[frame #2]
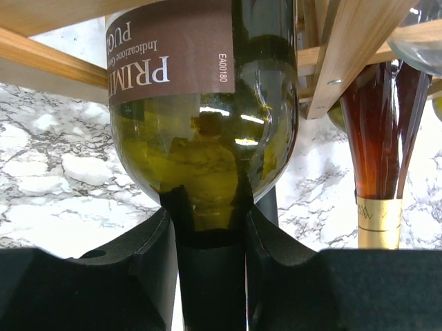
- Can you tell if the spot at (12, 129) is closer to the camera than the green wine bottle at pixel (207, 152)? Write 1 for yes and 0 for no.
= 0
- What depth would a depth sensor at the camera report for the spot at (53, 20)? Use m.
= 0.066
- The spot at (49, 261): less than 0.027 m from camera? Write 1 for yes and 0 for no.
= 0
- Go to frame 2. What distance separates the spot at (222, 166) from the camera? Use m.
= 0.096
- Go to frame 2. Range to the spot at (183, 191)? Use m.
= 0.101
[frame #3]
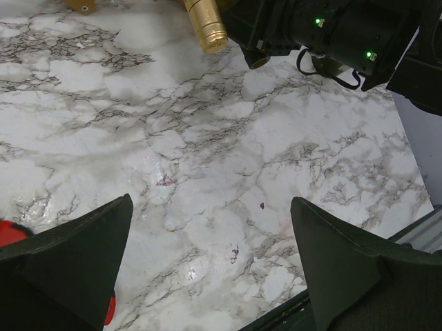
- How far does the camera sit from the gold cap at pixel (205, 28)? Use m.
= 0.248
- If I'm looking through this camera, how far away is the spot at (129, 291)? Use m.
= 0.297
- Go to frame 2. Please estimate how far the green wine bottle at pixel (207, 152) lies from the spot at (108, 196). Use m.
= 0.175
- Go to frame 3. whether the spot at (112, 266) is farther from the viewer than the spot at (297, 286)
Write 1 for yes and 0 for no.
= 0
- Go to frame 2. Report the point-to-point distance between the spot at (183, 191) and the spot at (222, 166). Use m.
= 0.018
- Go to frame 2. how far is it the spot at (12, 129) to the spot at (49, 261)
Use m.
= 0.217
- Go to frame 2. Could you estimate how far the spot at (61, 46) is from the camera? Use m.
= 0.219
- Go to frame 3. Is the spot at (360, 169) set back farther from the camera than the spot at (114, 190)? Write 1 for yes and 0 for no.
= 1
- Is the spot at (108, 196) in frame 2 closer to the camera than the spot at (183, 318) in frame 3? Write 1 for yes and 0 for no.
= 1
